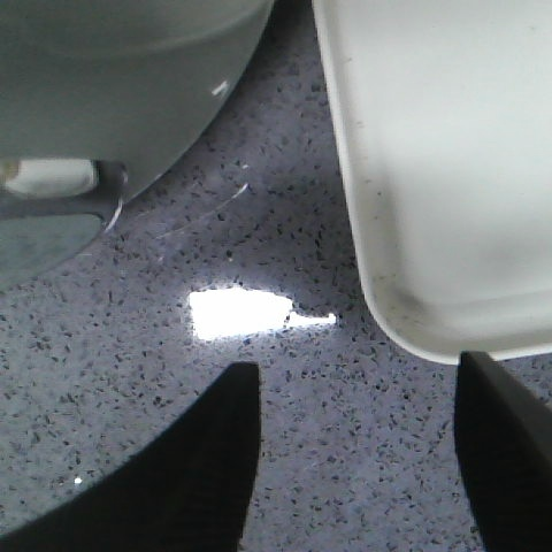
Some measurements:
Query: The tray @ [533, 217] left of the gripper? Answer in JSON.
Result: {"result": false}
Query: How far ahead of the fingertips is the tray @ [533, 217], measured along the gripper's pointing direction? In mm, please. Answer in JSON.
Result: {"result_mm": 84}
